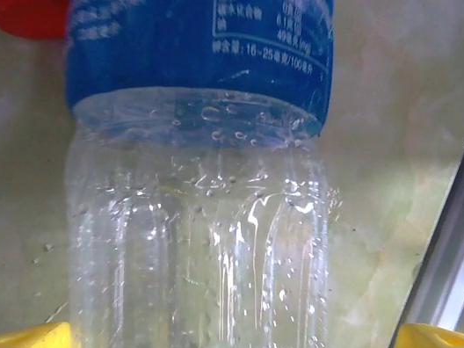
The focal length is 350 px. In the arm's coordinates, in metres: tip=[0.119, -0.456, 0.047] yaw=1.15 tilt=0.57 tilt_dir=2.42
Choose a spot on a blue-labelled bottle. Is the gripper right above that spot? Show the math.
Blue-labelled bottle: pixel (199, 264)
Spot straight below the gripper: (223, 301)
Offset right in the picture ≈ -0.009 m
Offset up in the picture ≈ 0.012 m
Picture right, in the arm's axes = (cos(yaw), sin(yaw)) = (cos(1.15), sin(1.15)) = (0.408, 0.913)
Picture up, in the arm's axes = (-sin(yaw), cos(yaw)) = (-0.913, 0.408)
Move = offset right · picture right + offset up · picture up = -0.009 · (0.408, 0.913) + 0.012 · (-0.913, 0.408) = (-0.015, -0.003) m
Target = tip + move = (0.119, -0.456) + (-0.015, -0.003) = (0.104, -0.459) m
Length of the move = √((-0.015)² + (-0.003)²) = 0.015 m
Lined up (within 0.02 m)? 0.015 < 0.02, so yes
